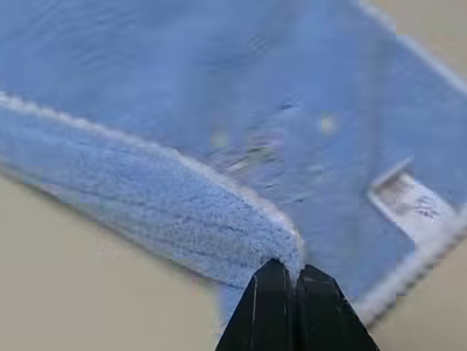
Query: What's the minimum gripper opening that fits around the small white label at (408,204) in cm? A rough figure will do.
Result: 3
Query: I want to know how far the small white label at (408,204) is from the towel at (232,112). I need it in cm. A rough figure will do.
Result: 8
